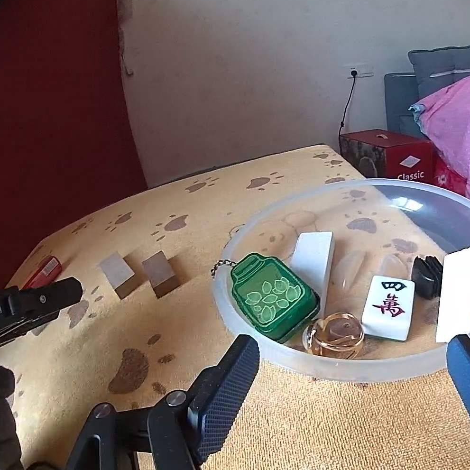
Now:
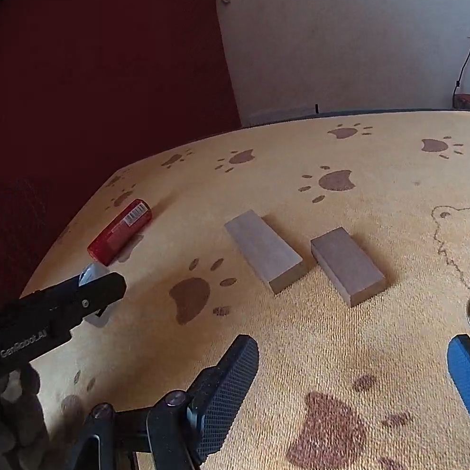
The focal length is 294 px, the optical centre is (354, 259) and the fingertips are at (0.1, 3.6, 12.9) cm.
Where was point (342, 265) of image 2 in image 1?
[152, 273]
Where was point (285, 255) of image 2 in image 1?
[125, 274]
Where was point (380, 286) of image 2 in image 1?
[173, 282]
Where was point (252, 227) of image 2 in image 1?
[113, 262]
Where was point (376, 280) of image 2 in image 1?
[169, 277]
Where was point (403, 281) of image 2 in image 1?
[193, 278]
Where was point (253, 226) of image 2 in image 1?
[114, 261]
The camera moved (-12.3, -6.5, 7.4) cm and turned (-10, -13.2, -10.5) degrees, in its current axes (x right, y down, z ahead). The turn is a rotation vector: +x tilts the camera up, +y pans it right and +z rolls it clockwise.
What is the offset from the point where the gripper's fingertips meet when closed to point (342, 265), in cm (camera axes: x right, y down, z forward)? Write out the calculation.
Match in image 1: (152, 273)
Lens distortion: too large to triangulate
Depth by eye ≈ 19.5 cm
Right of the camera = (x − centre x) × depth / focal length = (342 − 354) × 19.5 / 294 = -0.8 cm
Down from the camera = (y − centre y) × depth / focal length = (265 − 259) × 19.5 / 294 = 0.4 cm
Offset = (right, down, depth) − fingertips = (-0.8, 0.4, 19.5) − (0.1, 3.6, 12.9) = (-0.9, -3.2, 6.6) cm
Between the fingers? no
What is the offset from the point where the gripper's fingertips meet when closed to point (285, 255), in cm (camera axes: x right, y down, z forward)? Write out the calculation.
Match in image 1: (125, 274)
Lens distortion: too large to triangulate
Depth by eye ≈ 20.4 cm
Right of the camera = (x − centre x) × depth / focal length = (285 − 354) × 20.4 / 294 = -4.8 cm
Down from the camera = (y − centre y) × depth / focal length = (255 − 259) × 20.4 / 294 = -0.3 cm
Offset = (right, down, depth) − fingertips = (-4.8, -0.3, 20.4) − (0.1, 3.6, 12.9) = (-4.9, -3.9, 7.5) cm
Between the fingers? no
